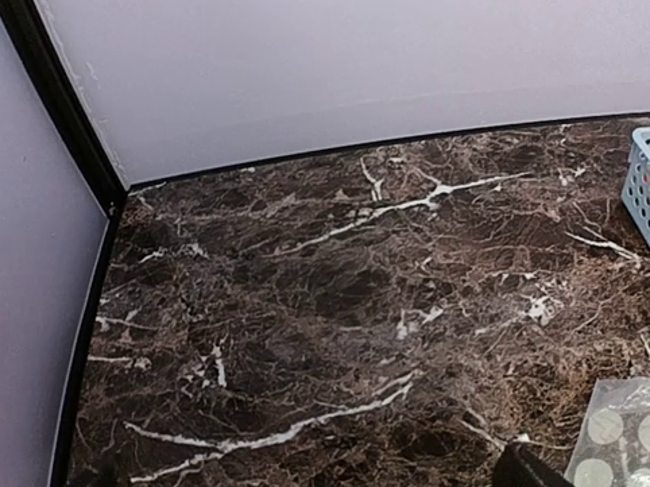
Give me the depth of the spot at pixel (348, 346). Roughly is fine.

14 in.

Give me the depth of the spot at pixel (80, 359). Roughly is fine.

16 in.

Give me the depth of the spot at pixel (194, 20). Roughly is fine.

17 in.

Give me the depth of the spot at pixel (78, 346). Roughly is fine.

17 in.

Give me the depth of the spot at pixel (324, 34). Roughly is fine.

18 in.

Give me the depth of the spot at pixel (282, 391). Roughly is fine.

13 in.

